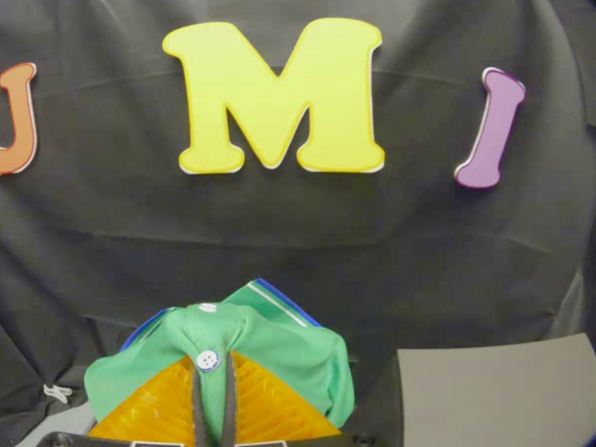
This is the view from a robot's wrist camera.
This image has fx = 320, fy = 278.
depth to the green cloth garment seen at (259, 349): 0.136 m
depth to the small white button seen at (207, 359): 0.117 m
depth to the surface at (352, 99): 0.495 m
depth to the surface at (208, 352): 0.121 m
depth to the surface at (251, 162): 0.550 m
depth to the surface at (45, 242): 0.627 m
